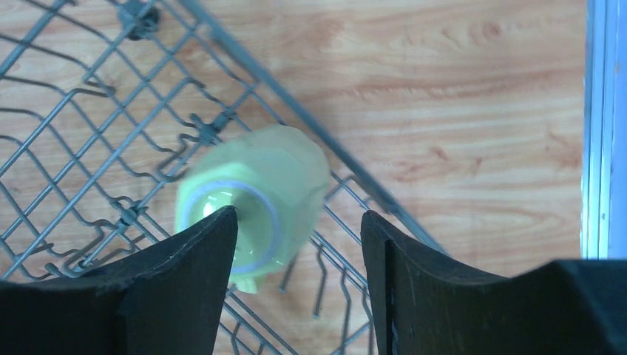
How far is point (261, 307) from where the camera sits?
0.323m

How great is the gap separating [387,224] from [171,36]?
0.905 ft

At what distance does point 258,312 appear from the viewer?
1.061 ft

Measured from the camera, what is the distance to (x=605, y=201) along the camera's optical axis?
1.093ft

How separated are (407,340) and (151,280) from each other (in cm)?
6.2

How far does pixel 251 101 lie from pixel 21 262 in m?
0.280

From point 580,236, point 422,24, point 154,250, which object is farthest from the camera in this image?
point 580,236

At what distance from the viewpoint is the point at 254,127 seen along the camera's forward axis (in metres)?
0.301

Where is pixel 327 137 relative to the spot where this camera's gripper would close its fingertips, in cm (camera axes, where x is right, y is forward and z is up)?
(2.2, 15.4, 5.5)

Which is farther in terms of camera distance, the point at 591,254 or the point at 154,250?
the point at 591,254

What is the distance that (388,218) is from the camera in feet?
1.027

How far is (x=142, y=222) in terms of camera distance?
312 millimetres

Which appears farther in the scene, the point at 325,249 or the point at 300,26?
the point at 325,249

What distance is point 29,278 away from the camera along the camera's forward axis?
317 mm

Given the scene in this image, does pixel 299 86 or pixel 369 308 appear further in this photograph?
pixel 369 308

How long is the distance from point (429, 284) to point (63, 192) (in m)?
0.353

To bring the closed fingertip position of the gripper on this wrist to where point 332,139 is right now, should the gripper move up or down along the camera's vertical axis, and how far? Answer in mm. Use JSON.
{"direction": "up", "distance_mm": 53}

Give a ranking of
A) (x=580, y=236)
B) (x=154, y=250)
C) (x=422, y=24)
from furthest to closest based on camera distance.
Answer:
(x=580, y=236), (x=422, y=24), (x=154, y=250)

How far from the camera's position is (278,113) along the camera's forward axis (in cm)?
30.1

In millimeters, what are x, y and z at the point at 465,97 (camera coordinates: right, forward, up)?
(147, 299, 74)

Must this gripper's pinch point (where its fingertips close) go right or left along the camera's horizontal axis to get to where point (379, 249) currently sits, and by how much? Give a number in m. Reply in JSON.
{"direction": "right", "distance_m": 0.029}

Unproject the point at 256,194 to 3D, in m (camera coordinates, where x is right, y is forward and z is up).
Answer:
(-0.026, 0.153, -0.009)

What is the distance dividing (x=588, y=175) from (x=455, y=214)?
0.460 feet

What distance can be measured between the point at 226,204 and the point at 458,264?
108 mm

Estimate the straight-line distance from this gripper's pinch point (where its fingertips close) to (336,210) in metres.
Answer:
0.166

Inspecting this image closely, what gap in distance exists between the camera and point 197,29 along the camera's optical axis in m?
0.290

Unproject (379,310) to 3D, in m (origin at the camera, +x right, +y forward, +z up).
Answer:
(0.023, 0.104, -0.045)
